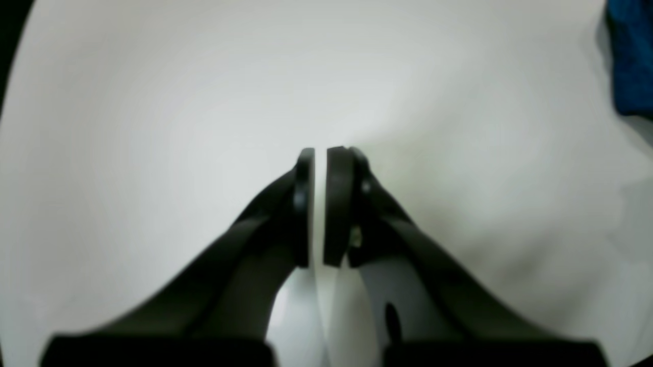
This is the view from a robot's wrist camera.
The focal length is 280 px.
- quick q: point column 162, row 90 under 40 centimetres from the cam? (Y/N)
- Y
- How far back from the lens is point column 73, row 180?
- Roughly 16.7 centimetres
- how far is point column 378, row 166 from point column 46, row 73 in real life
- Roughly 22.6 centimetres
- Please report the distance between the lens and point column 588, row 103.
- Roughly 17.0 centimetres
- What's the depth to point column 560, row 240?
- Roughly 15.8 centimetres
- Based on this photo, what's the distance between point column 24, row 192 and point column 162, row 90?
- Roughly 10.4 centimetres
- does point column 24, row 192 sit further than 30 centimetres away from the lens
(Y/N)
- N
